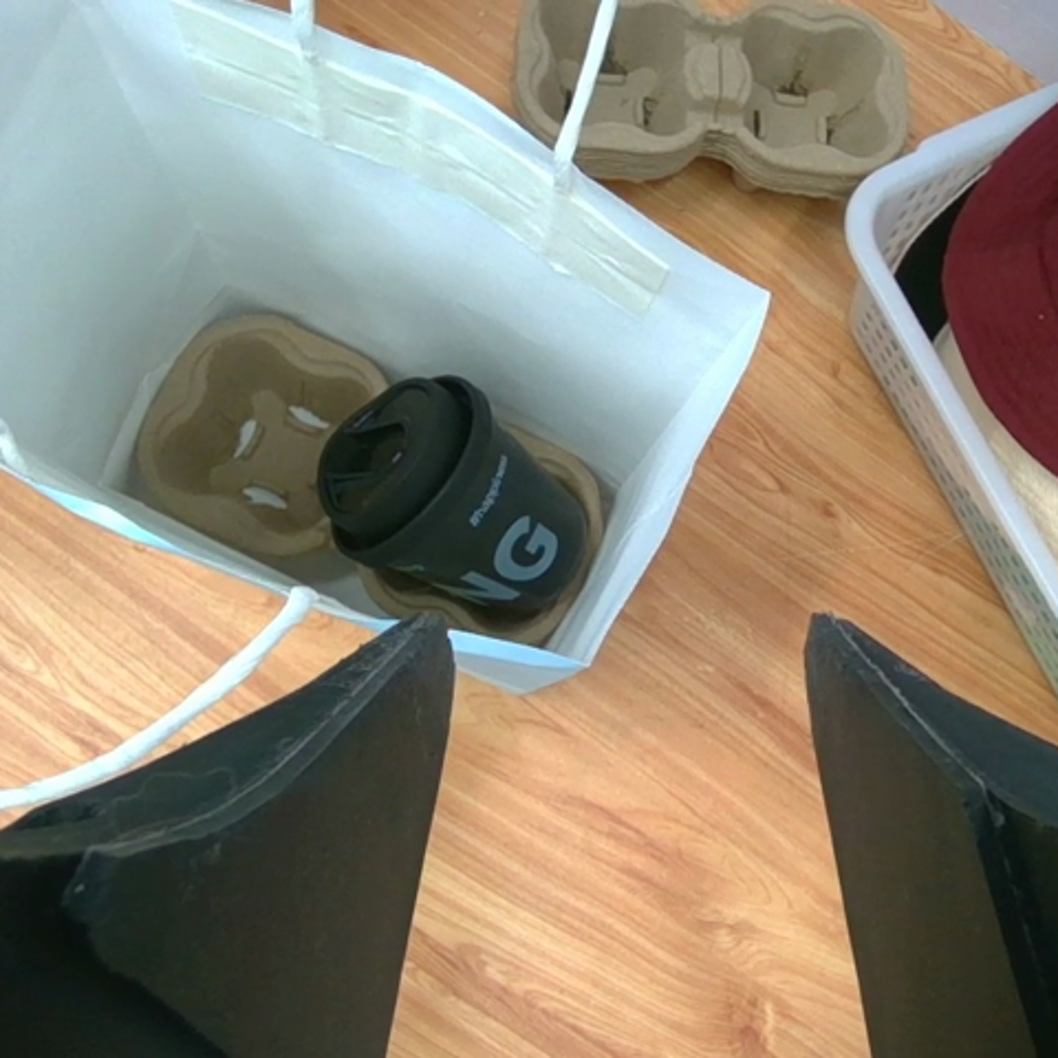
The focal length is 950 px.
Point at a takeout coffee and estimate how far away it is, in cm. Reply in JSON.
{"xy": [444, 494], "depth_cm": 36.7}
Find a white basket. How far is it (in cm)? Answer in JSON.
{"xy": [995, 490], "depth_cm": 43.2}
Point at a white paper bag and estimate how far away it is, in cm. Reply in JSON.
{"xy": [60, 177], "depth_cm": 29.1}
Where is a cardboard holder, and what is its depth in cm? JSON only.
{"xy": [236, 428], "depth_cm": 47.6}
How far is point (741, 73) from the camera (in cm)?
50.3
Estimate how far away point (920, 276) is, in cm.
50.8
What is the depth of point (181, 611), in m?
0.46
